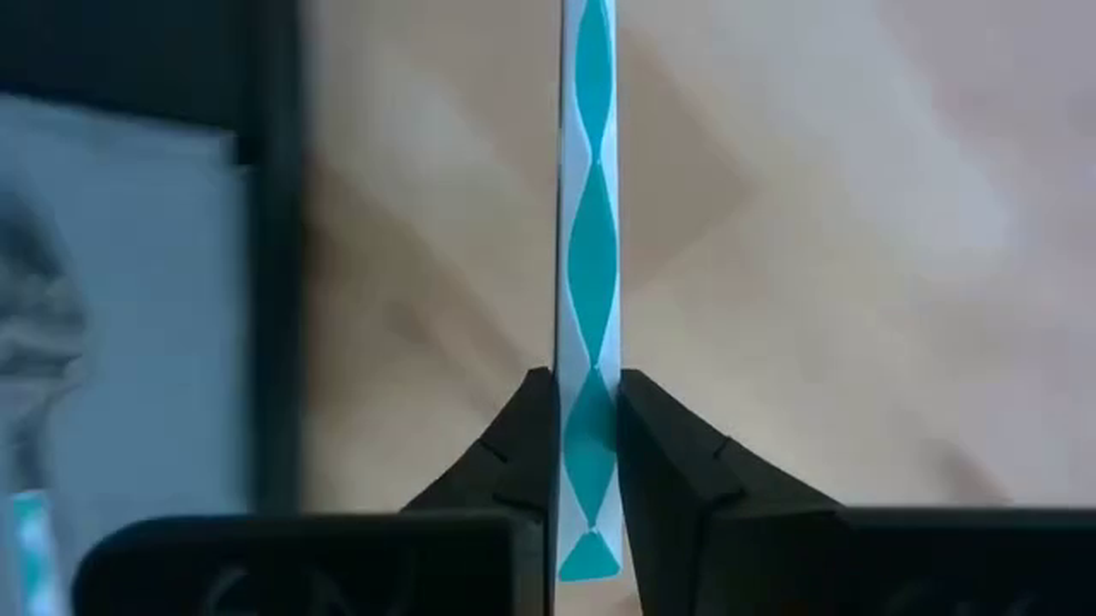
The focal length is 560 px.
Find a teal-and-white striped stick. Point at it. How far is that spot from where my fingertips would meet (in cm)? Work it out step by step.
Where the fingertips would meet: pixel (599, 401), depth ≈ 10.9 cm
Teal-and-white striped stick: pixel (588, 250), depth ≈ 9.8 cm
Ahead = object depth - fingertip depth = 9.8 - 10.9 = -1.1 cm
Right of the fingertips ≈ -0.3 cm
Down from the fingertips ≈ -2.8 cm
Total distance = √(ahead² + right² + down²) = √((-1.1)² + (-0.3)² + (-2.8)²) = 3.0 cm
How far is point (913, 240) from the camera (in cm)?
14.9
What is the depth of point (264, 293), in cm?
15.1
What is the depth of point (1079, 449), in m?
0.168
